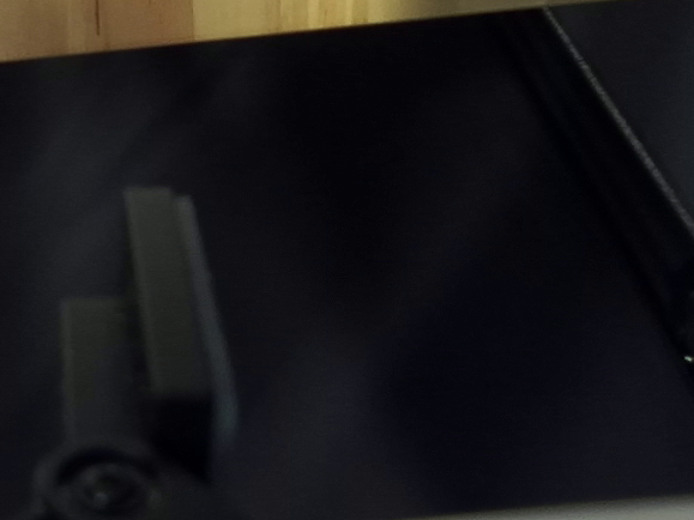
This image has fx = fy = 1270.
Of the spot at pixel <543, 483> and the spot at pixel <363, 210>, the one with the larger depth is the spot at pixel <363, 210>.
Taking the spot at pixel <379, 0> as the reference, the spot at pixel <581, 314> is farther away by 20.5 centimetres.
Looking through the camera, the spot at pixel <663, 322> is about 72.5 centimetres away.
Measured from the camera, the spot at pixel <284, 192> is 80.9 centimetres away.
From the lens, the spot at pixel <44, 249> is about 76.2 centimetres away.
The real-world distance between the spot at pixel <284, 192> and the spot at pixel <363, 210> is approximately 5.0 centimetres.
The segment joining the spot at pixel <44, 249> and the spot at pixel <543, 483> has a length of 31.6 centimetres.
